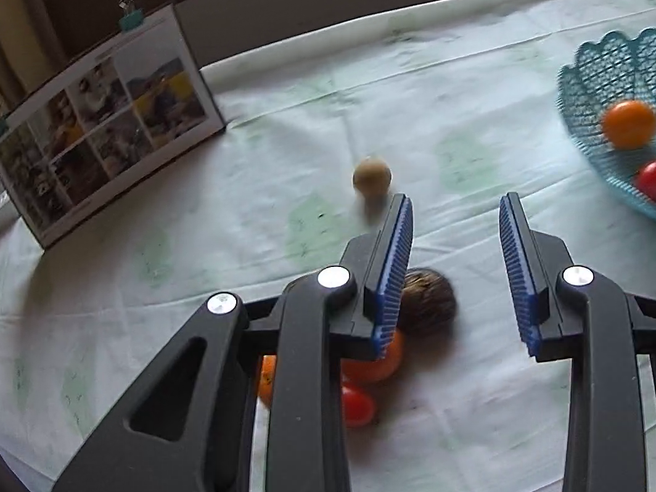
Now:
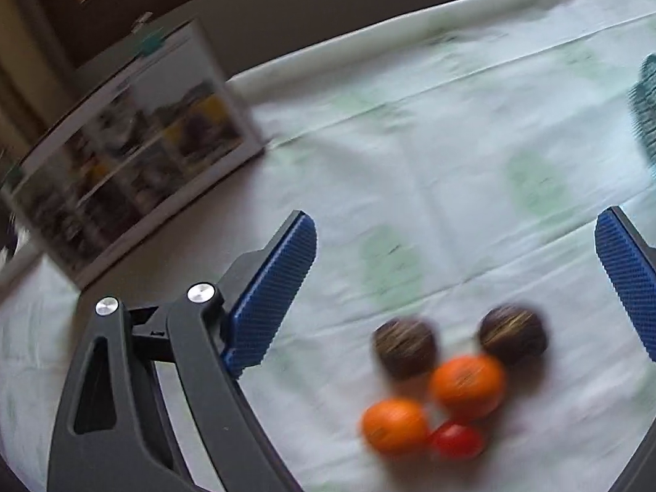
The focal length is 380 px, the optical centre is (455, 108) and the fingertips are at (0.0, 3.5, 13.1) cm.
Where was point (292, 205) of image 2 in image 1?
[239, 176]
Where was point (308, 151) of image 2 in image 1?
[262, 130]
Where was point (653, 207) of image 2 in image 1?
[585, 189]
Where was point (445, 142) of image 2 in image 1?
[385, 124]
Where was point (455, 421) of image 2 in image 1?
[346, 384]
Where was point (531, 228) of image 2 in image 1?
[454, 202]
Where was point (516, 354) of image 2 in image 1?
[417, 321]
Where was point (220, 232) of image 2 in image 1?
[173, 198]
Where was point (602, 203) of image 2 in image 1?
[530, 183]
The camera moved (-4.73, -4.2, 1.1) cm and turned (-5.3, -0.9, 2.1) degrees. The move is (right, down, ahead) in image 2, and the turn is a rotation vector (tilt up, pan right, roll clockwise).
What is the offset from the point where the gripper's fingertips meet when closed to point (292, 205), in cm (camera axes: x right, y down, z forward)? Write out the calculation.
In image 1: (239, 176)
Lens distortion: significant, but it mostly cancels in the depth
Without the rotation = (239, 176) rotated by (5.3, 0.9, -2.1) degrees = (251, 147)
Disparity in y = 147 − 205 = -58 px
Pixels from centre = 147 − 108 = 39 px
Depth = (focal length × move down − pixels from centre × move ahead) / disparity = (380 × (-4.2) − 39 × 1.1) / (-58) = (-1596 − 42.9) / (-58) = -1638.9 / (-58) = 28.3 cm
Right of the camera ≈ -13.3 cm
Down from the camera ≈ 7.9 cm
Offset = (right, down, depth) − fingertips = (-13.3, 7.9, 28.3) − (0.0, 3.5, 13.1) = (-13.3, 4.4, 15.2) cm
Would the fingertips close on that exact spot? no
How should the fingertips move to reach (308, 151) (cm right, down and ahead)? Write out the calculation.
In image 1: (262, 130)
Lens distortion: significant, but it mostly cancels in the depth
Without the rotation = (262, 130) rotated by (5.3, 0.9, -2.1) degrees = (270, 102)
Disparity in y = 102 − 151 = -49 px
Pixels from centre = 102 − 108 = -6 px
Depth = (focal length × move down − pixels from centre × move ahead) / disparity = (380 × (-4.2) − (-6) × 1.1) / (-49) = (-1596 − (-6.6)) / (-49) = -1589.4 / (-49) = 32.4 cm
Right of the camera ≈ -13.3 cm
Down from the camera ≈ 3.9 cm
Offset = (right, down, depth) − fingertips = (-13.3, 3.9, 32.4) − (0.0, 3.5, 13.1) = (-13.3, 0.4, 19.3) cm
Would the fingertips close on that exact spot? no
